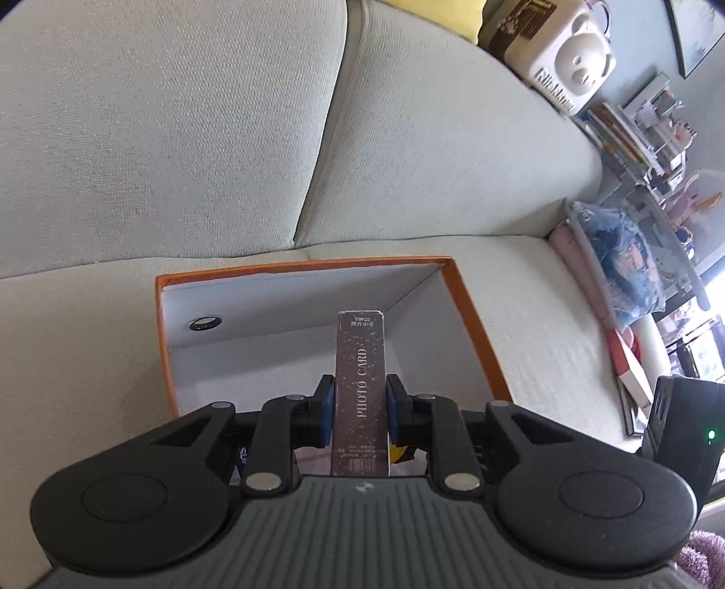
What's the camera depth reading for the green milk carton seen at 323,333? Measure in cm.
Not in view

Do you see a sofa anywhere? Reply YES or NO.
YES

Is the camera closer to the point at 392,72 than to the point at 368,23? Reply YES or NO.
NO

